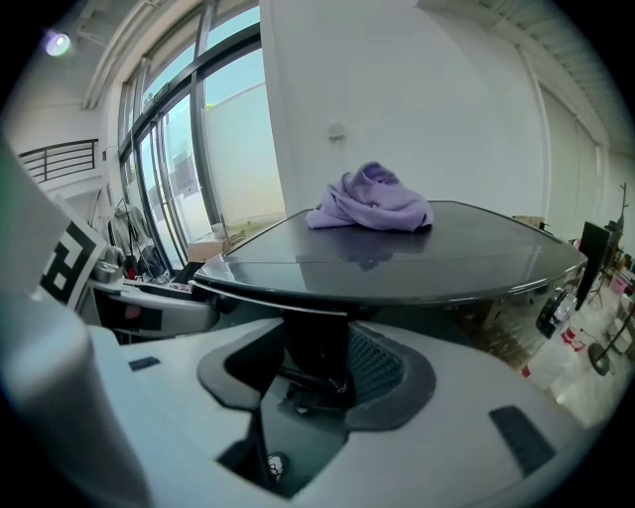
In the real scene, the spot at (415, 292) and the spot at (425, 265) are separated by 34 millimetres, point to point.
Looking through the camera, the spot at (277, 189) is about 1148 millimetres away.
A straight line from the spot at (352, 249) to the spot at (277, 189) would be 1172 millimetres long.
